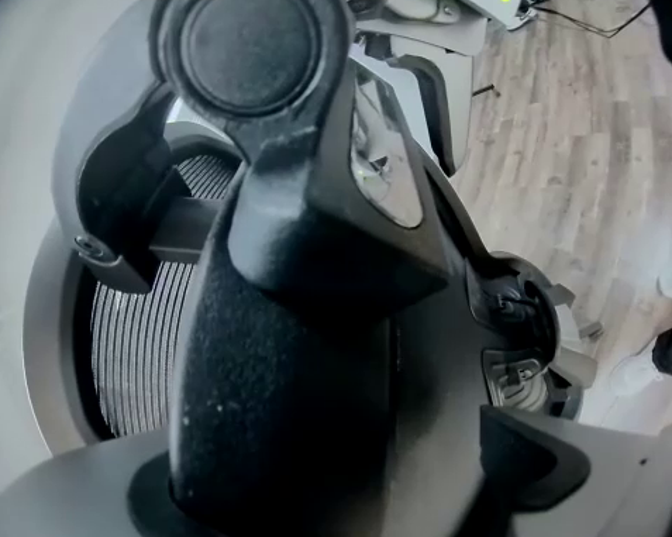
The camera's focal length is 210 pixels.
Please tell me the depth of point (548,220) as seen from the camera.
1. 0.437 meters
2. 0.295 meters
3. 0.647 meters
3.
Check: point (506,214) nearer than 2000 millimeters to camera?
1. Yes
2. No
1.
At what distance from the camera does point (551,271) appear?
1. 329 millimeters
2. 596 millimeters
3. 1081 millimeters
2.
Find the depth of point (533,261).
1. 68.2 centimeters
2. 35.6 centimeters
1.
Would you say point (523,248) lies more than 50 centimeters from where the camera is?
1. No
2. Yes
2.
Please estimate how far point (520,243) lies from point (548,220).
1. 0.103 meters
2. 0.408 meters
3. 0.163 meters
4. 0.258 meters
3.
